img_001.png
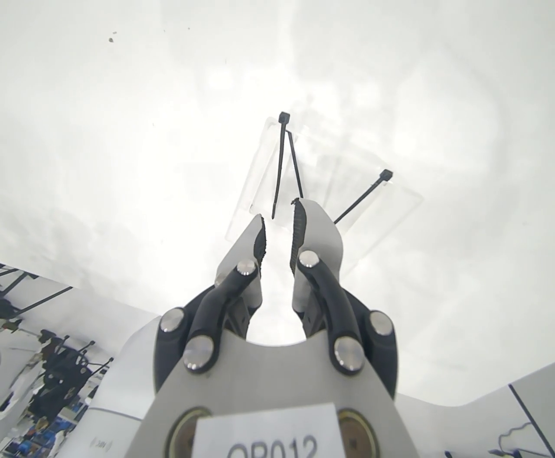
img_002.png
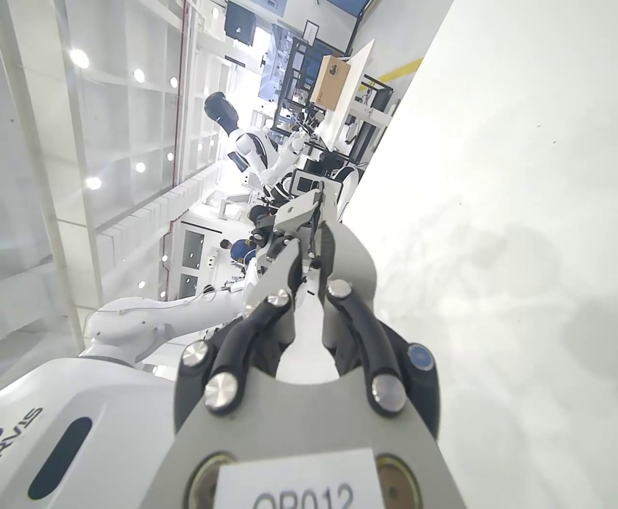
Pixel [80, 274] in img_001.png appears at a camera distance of 32cm.
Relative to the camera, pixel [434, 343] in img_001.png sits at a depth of 21cm.
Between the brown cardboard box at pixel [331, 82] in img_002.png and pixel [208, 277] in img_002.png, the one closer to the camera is the brown cardboard box at pixel [331, 82] in img_002.png.
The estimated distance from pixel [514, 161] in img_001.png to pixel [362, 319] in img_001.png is 14cm.
